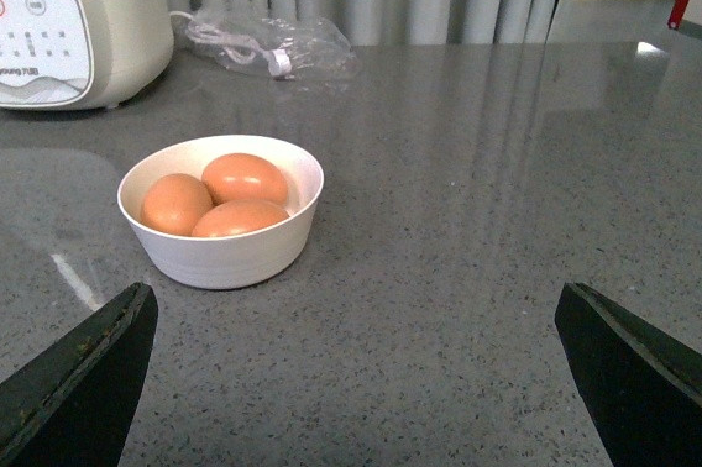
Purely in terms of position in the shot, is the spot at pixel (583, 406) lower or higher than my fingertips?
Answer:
Lower.
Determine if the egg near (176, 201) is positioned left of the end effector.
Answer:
Yes.
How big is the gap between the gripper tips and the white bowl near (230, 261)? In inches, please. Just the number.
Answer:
6.3
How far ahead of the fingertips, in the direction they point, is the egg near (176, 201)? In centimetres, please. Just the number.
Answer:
16.3
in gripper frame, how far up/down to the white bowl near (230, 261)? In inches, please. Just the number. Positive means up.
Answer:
-3.6
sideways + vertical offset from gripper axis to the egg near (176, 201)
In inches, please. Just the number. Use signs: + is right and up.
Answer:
[-3.3, -3.1]
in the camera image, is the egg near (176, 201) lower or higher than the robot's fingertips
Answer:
Higher.
